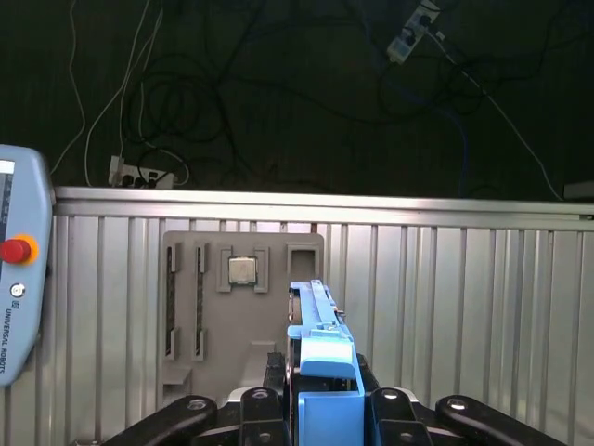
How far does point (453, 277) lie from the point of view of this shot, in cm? 48.7 centimetres
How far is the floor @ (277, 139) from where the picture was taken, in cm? 130.3 centimetres
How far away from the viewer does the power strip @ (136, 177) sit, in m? 1.266 metres
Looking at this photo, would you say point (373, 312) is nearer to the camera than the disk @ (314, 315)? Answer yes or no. no
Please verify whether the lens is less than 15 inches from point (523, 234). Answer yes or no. no
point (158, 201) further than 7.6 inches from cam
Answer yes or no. yes
